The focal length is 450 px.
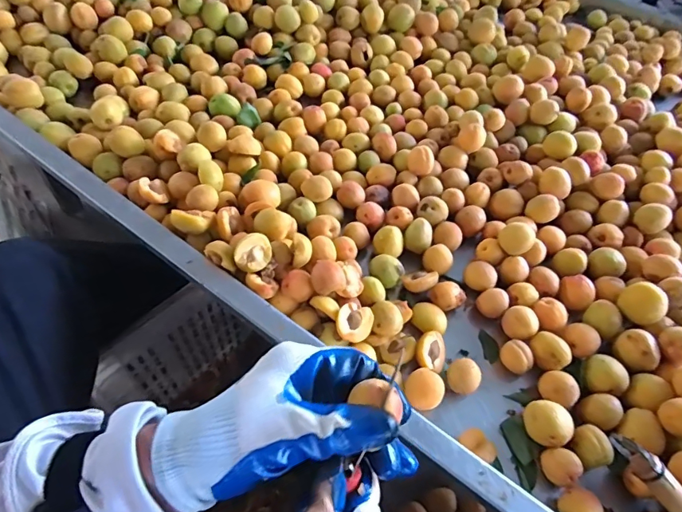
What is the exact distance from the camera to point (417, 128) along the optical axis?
0.683 meters

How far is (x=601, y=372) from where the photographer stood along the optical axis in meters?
0.473

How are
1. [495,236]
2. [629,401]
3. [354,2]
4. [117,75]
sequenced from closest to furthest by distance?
[629,401] < [495,236] < [117,75] < [354,2]

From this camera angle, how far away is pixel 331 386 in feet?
0.924

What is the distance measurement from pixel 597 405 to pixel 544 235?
21.8 centimetres

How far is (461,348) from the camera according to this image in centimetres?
51.1

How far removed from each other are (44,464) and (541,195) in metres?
0.583

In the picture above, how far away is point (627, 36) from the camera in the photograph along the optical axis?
0.904 metres

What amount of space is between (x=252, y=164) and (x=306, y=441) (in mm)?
427

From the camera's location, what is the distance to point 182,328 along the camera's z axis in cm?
70.0

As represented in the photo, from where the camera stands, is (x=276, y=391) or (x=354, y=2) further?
(x=354, y=2)

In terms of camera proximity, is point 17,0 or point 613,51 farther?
point 613,51

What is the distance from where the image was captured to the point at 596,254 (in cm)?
55.9

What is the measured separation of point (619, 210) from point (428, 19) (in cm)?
49.1

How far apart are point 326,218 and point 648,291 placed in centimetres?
37.1

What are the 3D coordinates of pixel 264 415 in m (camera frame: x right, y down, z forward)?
(-0.044, 0.090, 0.256)

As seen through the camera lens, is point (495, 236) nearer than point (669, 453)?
No

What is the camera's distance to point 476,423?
462mm

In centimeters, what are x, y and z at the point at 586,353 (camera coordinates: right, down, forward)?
(26.8, 10.6, 49.0)

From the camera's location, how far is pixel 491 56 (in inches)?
31.56

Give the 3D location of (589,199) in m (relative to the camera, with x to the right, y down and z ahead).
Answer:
(0.338, -0.076, 0.610)

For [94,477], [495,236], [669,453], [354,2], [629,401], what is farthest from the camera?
[354,2]

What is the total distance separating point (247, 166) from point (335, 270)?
0.214 m
